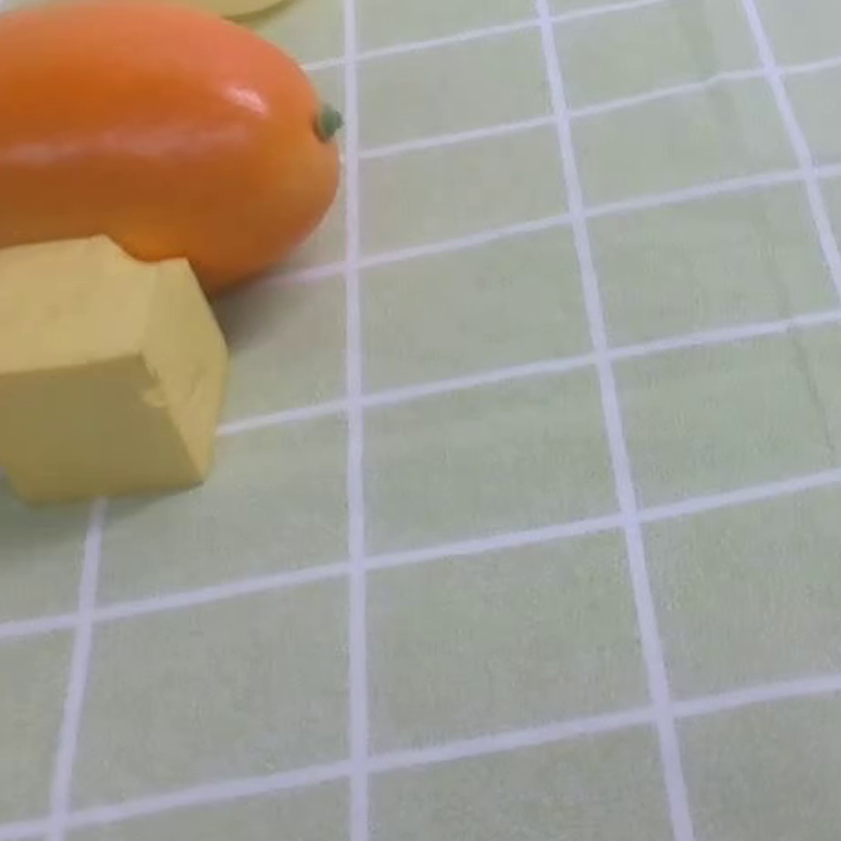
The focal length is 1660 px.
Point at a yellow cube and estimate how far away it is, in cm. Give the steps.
Position in the image: (92, 347)
Endpoints: (75, 241), (101, 495)
Size in pixels = √((101 - 75)² + (495 - 241)²) = 255 px
Actual size ≈ 4.9 cm
Depth = focal length × actual size / size in pixels = 1660 × 4.9 / 255 = 31.9 cm
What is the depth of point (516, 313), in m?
0.34
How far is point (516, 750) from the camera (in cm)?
26.7
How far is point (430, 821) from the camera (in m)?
0.26
